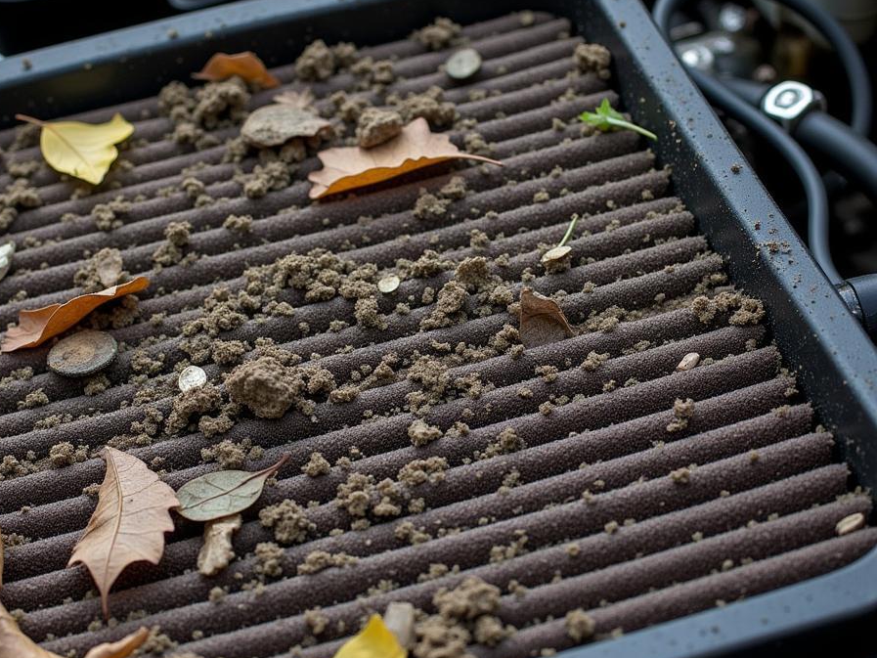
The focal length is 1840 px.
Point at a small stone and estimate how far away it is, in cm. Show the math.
Position in the image: (82, 354)
Edge pixels: (46, 364), (115, 344)
Apparent span = sqrt((115 - 46)^2 + (364 - 344)^2) = 72 px
True span: about 1.7 cm
Distance = focal length * true span / apparent span = 1840 * 1.7 / 72 = 43.4 cm
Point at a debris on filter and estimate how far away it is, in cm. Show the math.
Position in the image: (385, 159)
Edge pixels: (309, 178), (500, 161)
Apparent span = sqrt((500 - 309)^2 + (178 - 161)^2) = 192 px
True span: about 4.8 cm
Distance = focal length * true span / apparent span = 1840 * 4.8 / 192 = 46.0 cm
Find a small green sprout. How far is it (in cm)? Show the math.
Position in the image: (612, 119)
Edge pixels: (583, 111), (657, 137)
Apparent span = sqrt((657 - 583)^2 + (137 - 111)^2) = 78 px
True span: about 2.0 cm
Distance = focal length * true span / apparent span = 1840 * 2.0 / 78 = 47.2 cm
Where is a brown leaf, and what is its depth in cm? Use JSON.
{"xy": [11, 647], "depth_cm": 39.1}
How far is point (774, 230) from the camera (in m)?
0.431
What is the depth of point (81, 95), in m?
0.494
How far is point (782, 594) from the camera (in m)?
0.380
